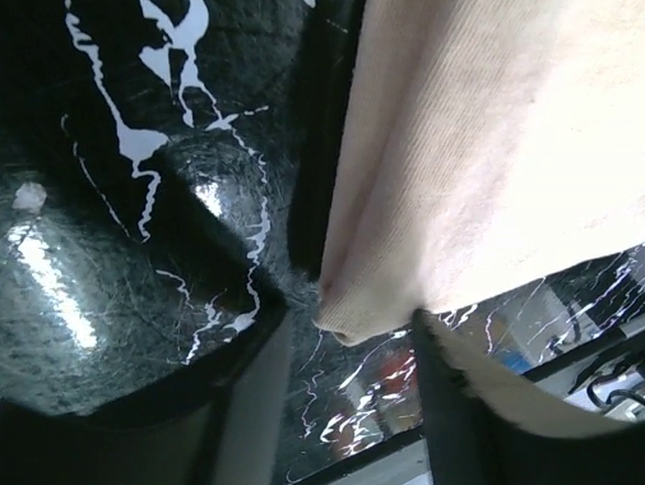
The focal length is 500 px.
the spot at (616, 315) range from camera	14.1 inches
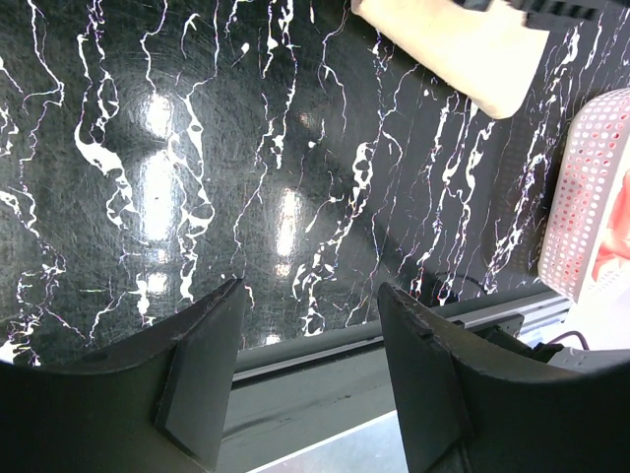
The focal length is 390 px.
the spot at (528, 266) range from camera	24.7 inches
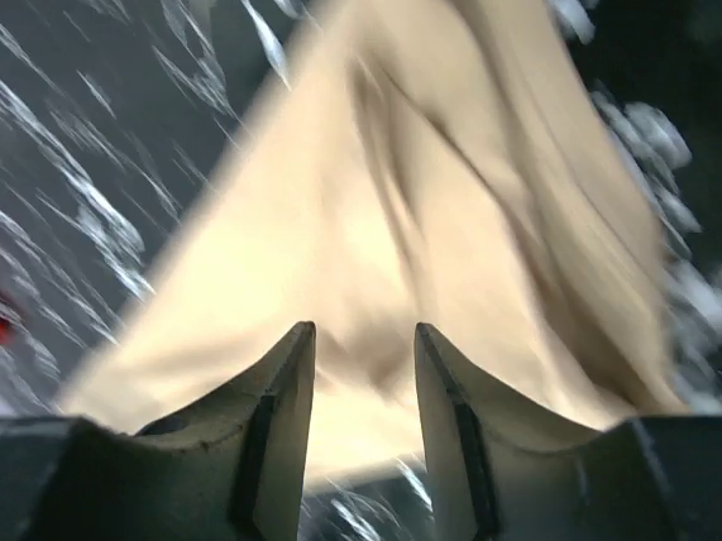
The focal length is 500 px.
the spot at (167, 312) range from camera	14.8 inches
